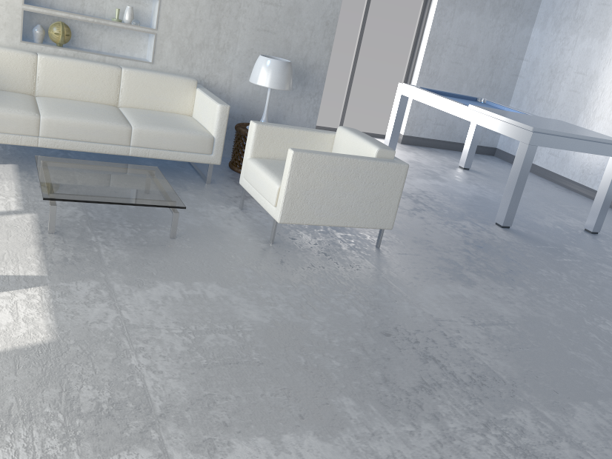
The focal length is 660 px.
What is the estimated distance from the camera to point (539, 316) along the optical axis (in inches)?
147

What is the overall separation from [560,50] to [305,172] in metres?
5.62

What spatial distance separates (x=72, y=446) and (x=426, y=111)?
278 inches

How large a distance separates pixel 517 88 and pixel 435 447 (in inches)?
287

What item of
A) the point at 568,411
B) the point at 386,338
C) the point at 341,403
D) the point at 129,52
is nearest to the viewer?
the point at 341,403

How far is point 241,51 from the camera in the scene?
545 cm

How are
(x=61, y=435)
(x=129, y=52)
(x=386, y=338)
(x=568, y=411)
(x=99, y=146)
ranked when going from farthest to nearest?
1. (x=129, y=52)
2. (x=99, y=146)
3. (x=386, y=338)
4. (x=568, y=411)
5. (x=61, y=435)

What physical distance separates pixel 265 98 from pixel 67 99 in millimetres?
1623

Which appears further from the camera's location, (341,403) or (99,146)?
(99,146)

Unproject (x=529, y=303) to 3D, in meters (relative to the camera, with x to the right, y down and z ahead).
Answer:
(1.34, 0.44, 3.90)

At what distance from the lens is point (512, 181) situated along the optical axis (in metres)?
5.34

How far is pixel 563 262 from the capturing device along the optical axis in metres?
4.85

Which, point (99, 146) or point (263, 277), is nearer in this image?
point (263, 277)

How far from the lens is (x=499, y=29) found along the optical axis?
326 inches

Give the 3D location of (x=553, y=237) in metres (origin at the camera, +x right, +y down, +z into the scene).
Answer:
(2.09, 0.07, 5.49)

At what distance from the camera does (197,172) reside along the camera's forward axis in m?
5.09

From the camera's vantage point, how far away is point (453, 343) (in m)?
3.16

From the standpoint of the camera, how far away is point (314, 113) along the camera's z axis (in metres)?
5.91

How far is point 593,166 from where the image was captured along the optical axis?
7504 mm

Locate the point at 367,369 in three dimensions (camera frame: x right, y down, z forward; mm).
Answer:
(259, 594, 2753)

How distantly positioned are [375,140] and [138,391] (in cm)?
247

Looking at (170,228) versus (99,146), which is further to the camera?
(99,146)

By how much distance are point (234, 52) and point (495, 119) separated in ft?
7.39
